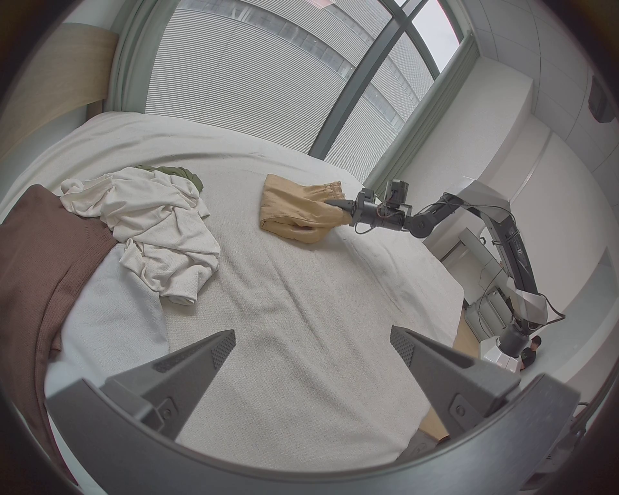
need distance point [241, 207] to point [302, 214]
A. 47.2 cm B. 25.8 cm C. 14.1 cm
C

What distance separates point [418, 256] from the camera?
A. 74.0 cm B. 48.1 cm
A

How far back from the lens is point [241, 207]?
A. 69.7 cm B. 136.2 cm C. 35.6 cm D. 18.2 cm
C

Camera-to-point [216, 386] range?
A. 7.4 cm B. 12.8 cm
B

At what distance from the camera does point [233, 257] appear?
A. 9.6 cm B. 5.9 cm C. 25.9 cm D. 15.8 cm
C

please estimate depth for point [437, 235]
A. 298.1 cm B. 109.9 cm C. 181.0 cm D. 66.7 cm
C

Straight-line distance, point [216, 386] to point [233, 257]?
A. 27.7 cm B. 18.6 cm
B

